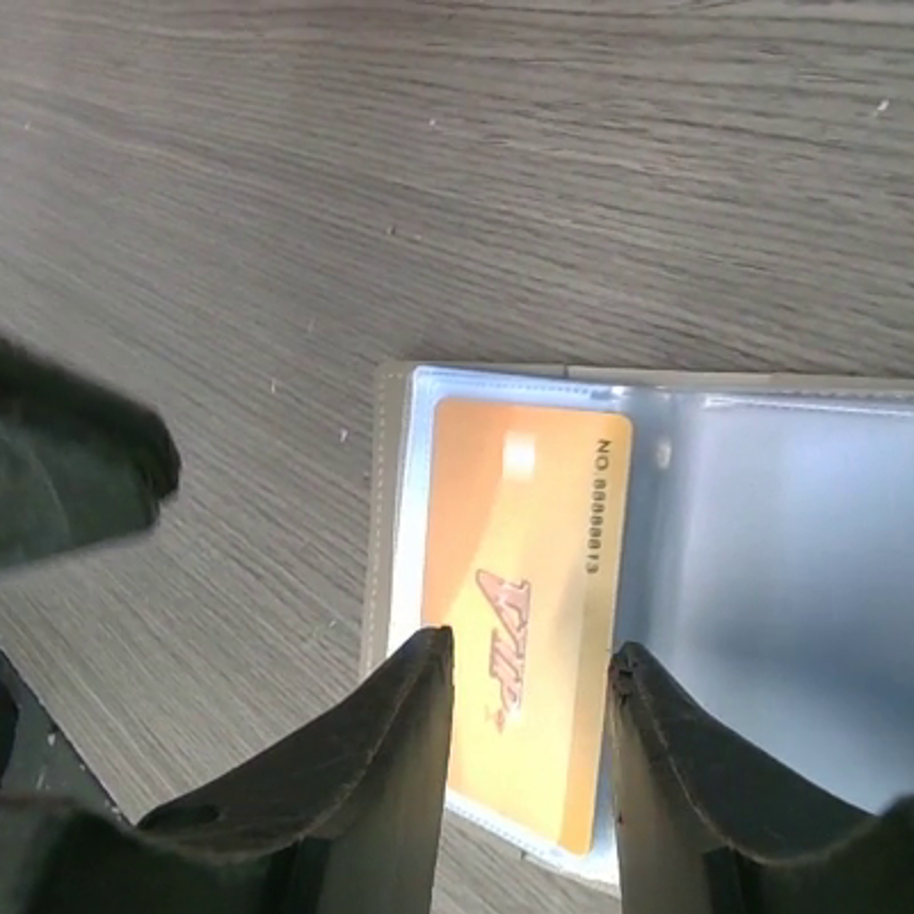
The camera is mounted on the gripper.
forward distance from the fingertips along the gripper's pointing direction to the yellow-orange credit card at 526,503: 3.7 centimeters
